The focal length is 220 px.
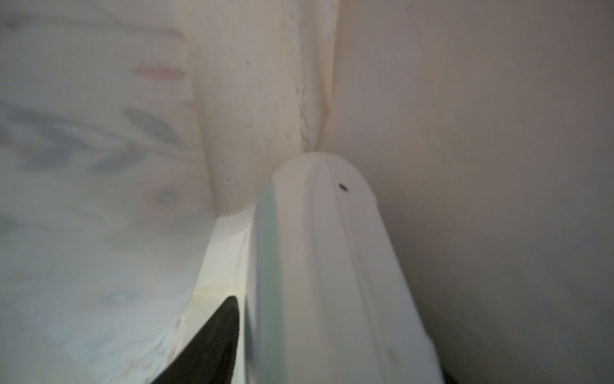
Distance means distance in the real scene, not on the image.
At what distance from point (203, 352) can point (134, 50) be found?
0.279 feet

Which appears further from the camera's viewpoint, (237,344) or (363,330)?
(237,344)

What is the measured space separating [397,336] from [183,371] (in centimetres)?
6.0

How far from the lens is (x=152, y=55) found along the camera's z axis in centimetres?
6.3

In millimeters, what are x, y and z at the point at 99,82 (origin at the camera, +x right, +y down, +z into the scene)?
(-58, -28, 61)

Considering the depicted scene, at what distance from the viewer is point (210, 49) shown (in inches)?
2.70

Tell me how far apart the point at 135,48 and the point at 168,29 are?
1.0 centimetres

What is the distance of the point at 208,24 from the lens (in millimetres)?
65

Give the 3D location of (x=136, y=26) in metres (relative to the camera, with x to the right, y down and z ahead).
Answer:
(-0.046, -0.042, 0.059)

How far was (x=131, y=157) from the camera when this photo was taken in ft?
0.23

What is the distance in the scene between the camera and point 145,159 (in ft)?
0.24

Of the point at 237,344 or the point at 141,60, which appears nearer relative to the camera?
the point at 141,60

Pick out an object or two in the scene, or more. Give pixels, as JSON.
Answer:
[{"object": "white alarm clock", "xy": [332, 266]}]

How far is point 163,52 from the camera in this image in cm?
6.4

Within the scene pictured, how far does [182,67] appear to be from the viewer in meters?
0.07

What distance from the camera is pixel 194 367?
0.06m

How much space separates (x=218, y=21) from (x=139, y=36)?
0.88 inches
